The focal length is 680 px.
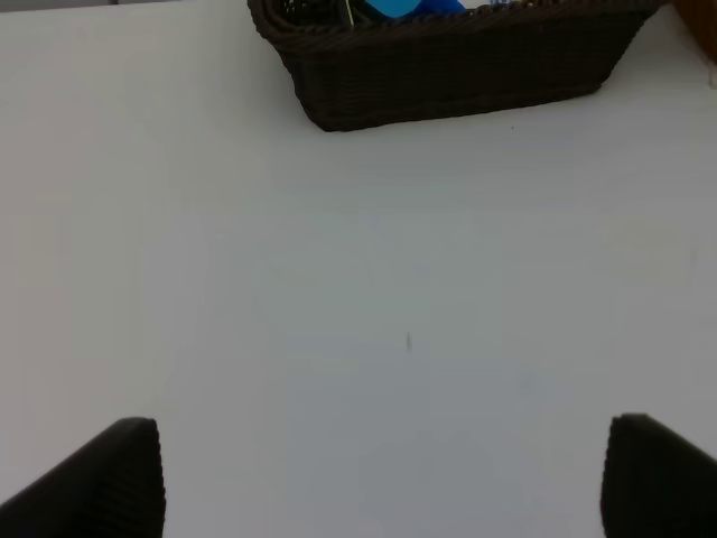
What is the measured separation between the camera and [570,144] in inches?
20.83

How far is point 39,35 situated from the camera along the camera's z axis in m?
0.613

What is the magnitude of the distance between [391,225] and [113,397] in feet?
0.701

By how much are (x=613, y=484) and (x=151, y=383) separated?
1.122 ft

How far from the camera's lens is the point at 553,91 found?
53.6 cm

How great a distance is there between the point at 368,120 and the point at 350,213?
86 mm

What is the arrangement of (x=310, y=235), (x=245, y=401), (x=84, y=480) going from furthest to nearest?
(x=310, y=235), (x=245, y=401), (x=84, y=480)

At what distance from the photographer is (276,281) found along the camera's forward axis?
0.456 metres

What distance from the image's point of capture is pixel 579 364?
41.7 centimetres

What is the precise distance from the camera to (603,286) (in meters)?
0.451

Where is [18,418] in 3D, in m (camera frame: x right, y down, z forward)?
(-0.203, 0.085, 0.402)

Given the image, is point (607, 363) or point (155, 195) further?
point (155, 195)

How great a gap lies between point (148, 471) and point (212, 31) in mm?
566

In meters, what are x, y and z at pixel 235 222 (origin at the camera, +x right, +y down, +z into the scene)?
(-0.092, -0.036, 0.486)

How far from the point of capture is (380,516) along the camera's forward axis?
1.198ft

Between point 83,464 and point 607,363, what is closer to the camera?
point 83,464

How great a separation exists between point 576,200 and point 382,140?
6.04 inches

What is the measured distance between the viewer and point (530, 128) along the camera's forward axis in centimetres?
54.0

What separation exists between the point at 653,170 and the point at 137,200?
383mm

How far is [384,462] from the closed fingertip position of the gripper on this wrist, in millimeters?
269

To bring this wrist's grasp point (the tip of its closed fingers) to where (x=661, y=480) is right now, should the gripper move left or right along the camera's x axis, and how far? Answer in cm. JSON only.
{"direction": "right", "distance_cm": 4.0}

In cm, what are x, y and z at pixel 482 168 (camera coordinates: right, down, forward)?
(8.9, -7.9, 51.5)

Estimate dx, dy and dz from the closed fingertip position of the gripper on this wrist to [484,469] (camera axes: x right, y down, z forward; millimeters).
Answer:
(63, 79, 256)

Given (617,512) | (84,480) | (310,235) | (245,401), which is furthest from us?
(310,235)

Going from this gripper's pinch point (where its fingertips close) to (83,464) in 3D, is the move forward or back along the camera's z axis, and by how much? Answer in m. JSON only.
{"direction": "back", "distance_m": 0.024}

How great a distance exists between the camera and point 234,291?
451 millimetres

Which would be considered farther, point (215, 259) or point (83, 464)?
point (215, 259)
